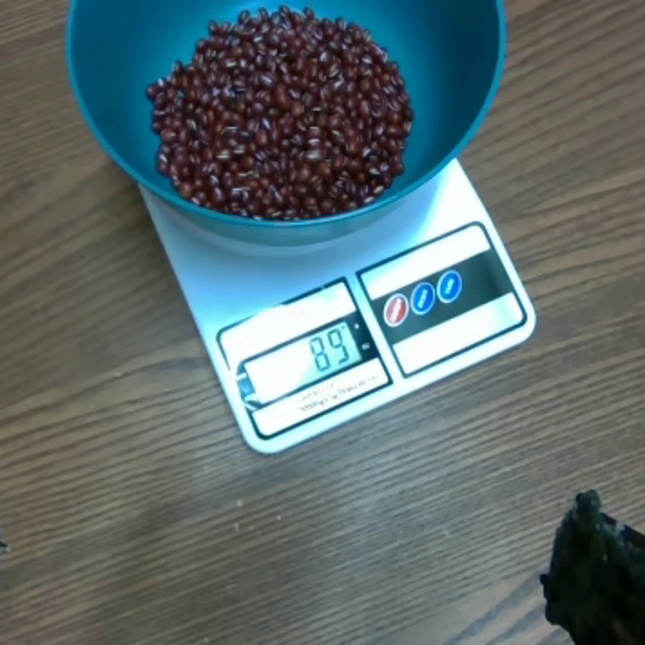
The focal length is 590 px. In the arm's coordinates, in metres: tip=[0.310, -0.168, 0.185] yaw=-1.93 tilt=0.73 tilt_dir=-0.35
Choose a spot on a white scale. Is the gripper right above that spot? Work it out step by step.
White scale: at (343, 319)
Where the gripper would land: (285, 507)
Offset right in the image ≈ 0.027 m
Offset up in the image ≈ 0.086 m
Image right, in the arm's axes = (cos(yaw), sin(yaw)) = (cos(-1.93), sin(-1.93)) = (-0.352, -0.936)
Image up, in the arm's axes = (-sin(yaw), cos(yaw)) = (0.936, -0.352)
Move = offset right × image right + offset up × image up = 0.027 × (-0.352, -0.936) + 0.086 × (0.936, -0.352) = (0.071, -0.056) m
New position = tip + move = (0.310, -0.168) + (0.071, -0.056) = (0.381, -0.224) m
Distance to move = √(0.071² + (-0.056)²) = 0.090 m
Lined up (within 0.02 m)? 0.090 ≥ 0.02, so no
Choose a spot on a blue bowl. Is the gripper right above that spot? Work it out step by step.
Blue bowl: at (439, 35)
Where the gripper would land: (285, 507)
Offset right in the image ≈ 0.070 m
Offset up in the image ≈ 0.205 m
Image right, in the arm's axes = (cos(yaw), sin(yaw)) = (cos(-1.93), sin(-1.93)) = (-0.352, -0.936)
Image up, in the arm's axes = (-sin(yaw), cos(yaw)) = (0.936, -0.352)
Move = offset right × image right + offset up × image up = 0.070 × (-0.352, -0.936) + 0.205 × (0.936, -0.352) = (0.167, -0.138) m
New position = tip + move = (0.310, -0.168) + (0.167, -0.138) = (0.477, -0.306) m
Distance to move = √(0.167² + (-0.138)²) = 0.217 m
Lined up (within 0.02 m)? 0.217 ≥ 0.02, so no
